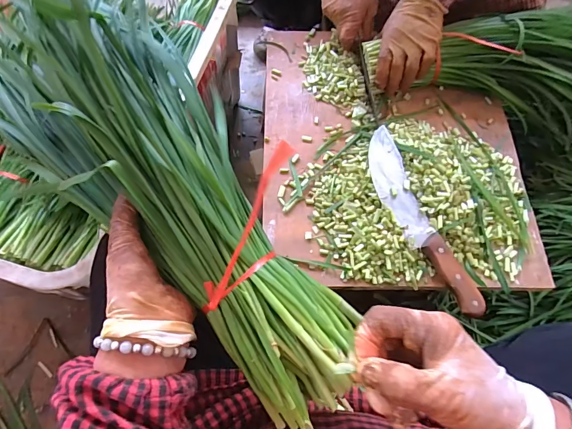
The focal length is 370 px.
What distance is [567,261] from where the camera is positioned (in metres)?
0.661

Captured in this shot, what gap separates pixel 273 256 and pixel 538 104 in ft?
2.035

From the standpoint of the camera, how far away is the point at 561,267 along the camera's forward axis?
66.5cm

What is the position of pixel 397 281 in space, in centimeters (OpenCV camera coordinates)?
(15.8, 9.5, 53.1)

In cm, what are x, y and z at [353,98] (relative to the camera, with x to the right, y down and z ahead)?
(11.7, -20.3, 65.3)

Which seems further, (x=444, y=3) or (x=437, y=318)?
(x=444, y=3)

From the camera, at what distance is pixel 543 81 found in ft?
2.057

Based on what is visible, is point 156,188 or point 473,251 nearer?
point 156,188

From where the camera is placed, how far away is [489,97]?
659 millimetres

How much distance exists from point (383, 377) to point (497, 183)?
0.455 m

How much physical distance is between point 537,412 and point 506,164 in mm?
460

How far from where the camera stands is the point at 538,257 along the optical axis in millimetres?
541

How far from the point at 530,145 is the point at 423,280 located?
416 millimetres

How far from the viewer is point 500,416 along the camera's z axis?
0.230m

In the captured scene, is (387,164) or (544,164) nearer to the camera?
(387,164)

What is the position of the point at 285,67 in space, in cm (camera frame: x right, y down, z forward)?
(0.0, -27.5, 69.8)

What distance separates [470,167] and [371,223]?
18.5 centimetres

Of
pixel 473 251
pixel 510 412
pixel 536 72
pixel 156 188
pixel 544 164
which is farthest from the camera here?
pixel 544 164

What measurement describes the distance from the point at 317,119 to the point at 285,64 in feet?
0.471

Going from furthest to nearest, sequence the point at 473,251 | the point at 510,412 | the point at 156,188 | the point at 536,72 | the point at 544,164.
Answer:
1. the point at 544,164
2. the point at 536,72
3. the point at 473,251
4. the point at 156,188
5. the point at 510,412

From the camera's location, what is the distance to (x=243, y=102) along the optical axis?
3.366ft

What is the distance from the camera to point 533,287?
527mm

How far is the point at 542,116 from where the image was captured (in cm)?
67.9
